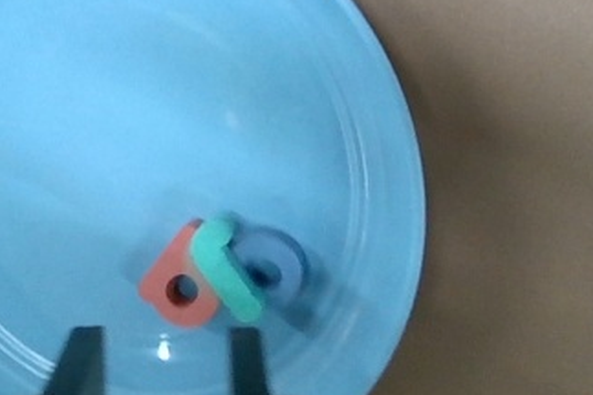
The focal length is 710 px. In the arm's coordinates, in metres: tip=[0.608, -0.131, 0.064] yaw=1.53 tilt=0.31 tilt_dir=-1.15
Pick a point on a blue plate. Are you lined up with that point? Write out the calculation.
Blue plate: pixel (88, 59)
Spot straight below the gripper: (220, 268)
Offset right in the picture ≈ -0.046 m
Offset up in the picture ≈ 0.060 m
Picture right, in the arm's axes = (cos(yaw), sin(yaw)) = (cos(1.53), sin(1.53)) = (0.041, 0.999)
Picture up, in the arm's axes = (-sin(yaw), cos(yaw)) = (-0.999, 0.041)
Move = offset right · picture right + offset up · picture up = -0.046 · (0.041, 0.999) + 0.060 · (-0.999, 0.041) = (-0.062, -0.043) m
New position = tip + move = (0.608, -0.131) + (-0.062, -0.043) = (0.546, -0.174) m
Length of the move = √((-0.062)² + (-0.043)²) = 0.075 m
Lined up (within 0.02 m)? 0.075 ≥ 0.02, so no
